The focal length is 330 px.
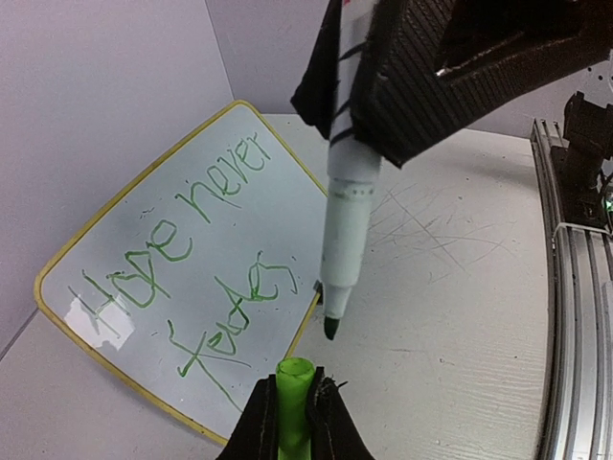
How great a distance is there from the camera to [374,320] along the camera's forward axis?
0.332m

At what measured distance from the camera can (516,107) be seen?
1.751 feet

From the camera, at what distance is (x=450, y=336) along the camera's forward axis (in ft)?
0.970

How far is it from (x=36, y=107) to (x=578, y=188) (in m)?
0.895

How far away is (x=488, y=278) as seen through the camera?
1.094 ft

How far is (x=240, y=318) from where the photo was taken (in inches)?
10.68

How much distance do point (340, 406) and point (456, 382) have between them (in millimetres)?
255

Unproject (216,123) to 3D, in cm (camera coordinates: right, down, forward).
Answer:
(-8.4, -10.4, 31.8)

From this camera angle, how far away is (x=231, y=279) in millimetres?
277

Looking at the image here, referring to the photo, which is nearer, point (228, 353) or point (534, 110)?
point (228, 353)

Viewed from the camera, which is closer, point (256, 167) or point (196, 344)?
point (196, 344)

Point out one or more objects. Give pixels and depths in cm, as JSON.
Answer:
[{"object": "white green-tipped marker", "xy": [348, 220], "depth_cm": 5.8}, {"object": "small rectangular yellow-rimmed whiteboard", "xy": [287, 225], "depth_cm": 34.2}, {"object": "small green plastic cap", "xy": [294, 368], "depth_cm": 8.4}]

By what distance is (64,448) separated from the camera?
258 millimetres

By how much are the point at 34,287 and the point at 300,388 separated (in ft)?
0.656

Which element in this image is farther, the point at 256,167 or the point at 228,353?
the point at 256,167

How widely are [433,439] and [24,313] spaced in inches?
26.29

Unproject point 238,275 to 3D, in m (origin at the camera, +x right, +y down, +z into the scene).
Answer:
(-0.053, 0.045, 0.283)

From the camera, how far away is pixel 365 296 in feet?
1.170
